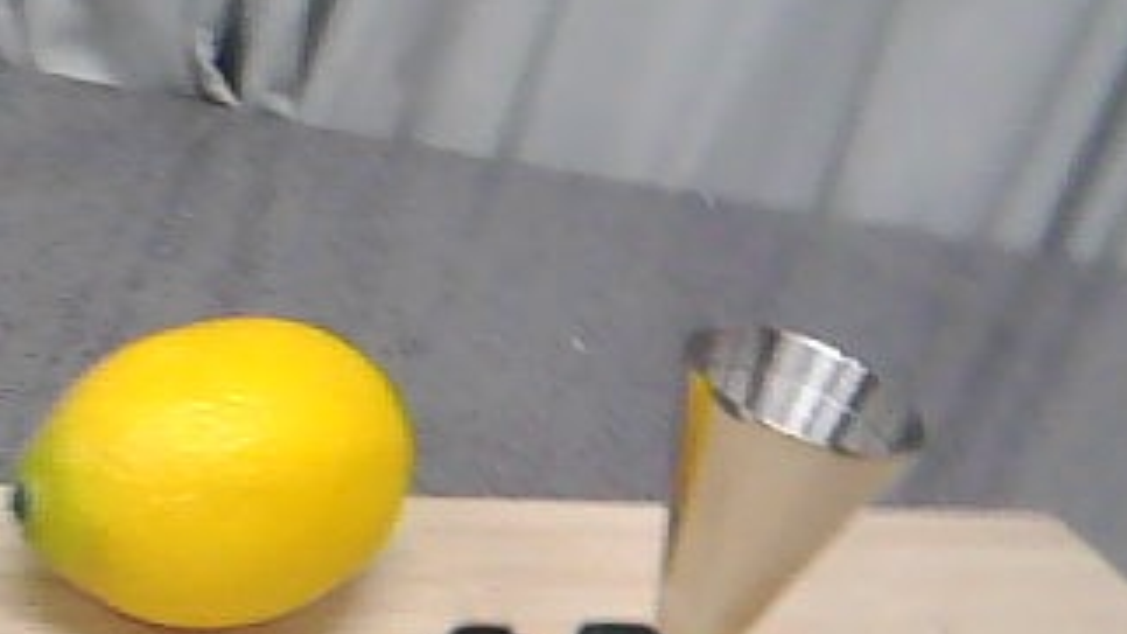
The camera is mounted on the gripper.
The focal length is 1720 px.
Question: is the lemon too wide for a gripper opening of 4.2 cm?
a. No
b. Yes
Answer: b.

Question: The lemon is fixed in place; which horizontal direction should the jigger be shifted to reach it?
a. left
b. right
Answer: a.

